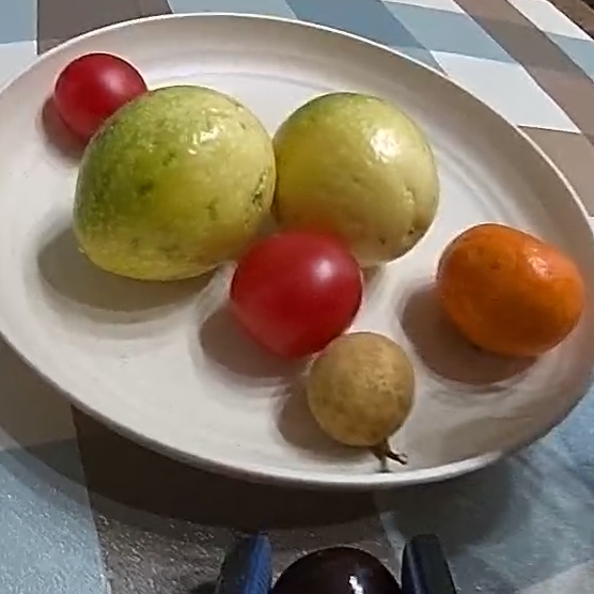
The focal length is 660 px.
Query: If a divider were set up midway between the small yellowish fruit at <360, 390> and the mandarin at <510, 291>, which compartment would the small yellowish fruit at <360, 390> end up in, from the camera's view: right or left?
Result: Left
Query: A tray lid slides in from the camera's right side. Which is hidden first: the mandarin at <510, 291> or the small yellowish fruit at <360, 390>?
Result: The mandarin
